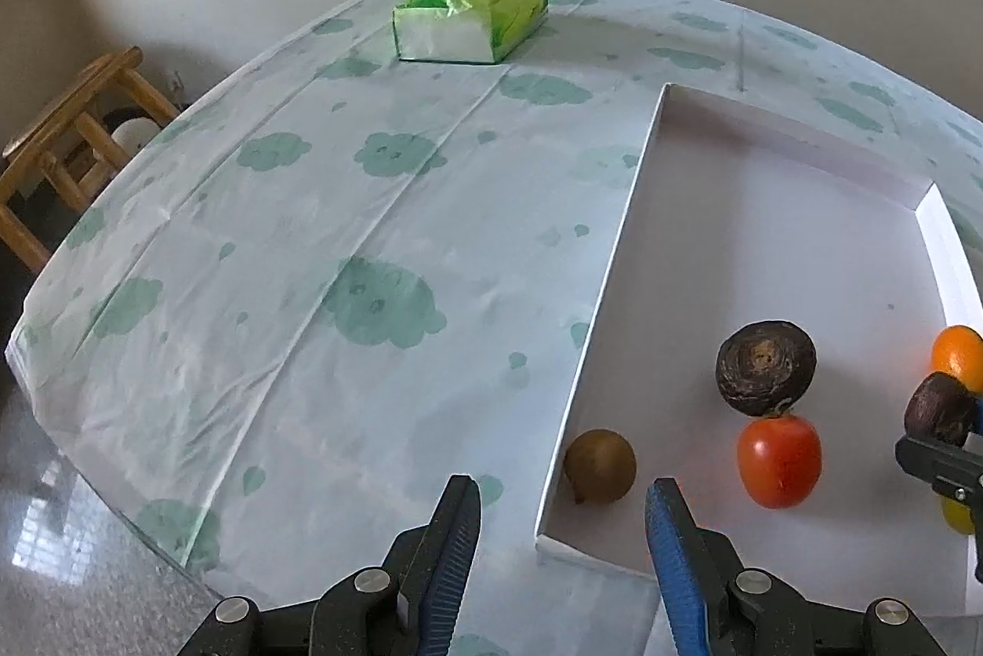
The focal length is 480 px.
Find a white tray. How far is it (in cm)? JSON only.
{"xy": [755, 216], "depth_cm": 24.9}
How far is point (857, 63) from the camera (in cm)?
42.4
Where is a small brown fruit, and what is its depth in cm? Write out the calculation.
Position in the image: (598, 464)
Opposite edges: (599, 428), (599, 503)
Size in pixels = 503 - 428 = 75 px
True size ≈ 2.5 cm
Distance = focal length · true size / size in pixels = 480 · 2.5 / 75 = 16.0 cm
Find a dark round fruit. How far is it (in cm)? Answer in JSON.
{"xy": [763, 368], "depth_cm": 16.7}
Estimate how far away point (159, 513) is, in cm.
15.4
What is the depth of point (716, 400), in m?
0.191
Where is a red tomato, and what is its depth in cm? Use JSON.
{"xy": [777, 450], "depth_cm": 15.0}
